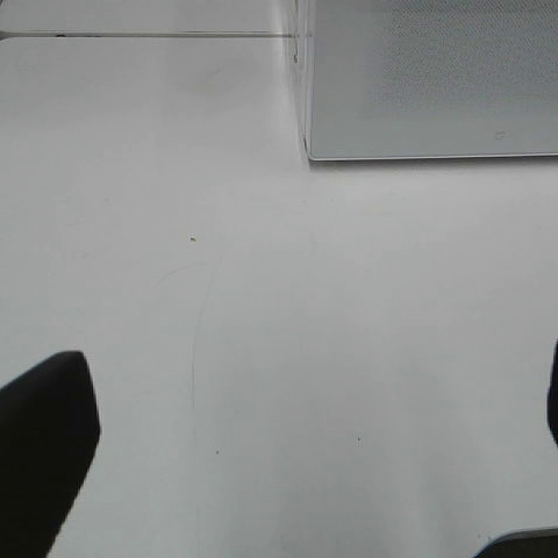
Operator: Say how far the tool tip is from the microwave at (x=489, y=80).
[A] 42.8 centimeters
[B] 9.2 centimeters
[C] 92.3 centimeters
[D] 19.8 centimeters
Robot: [A] 42.8 centimeters
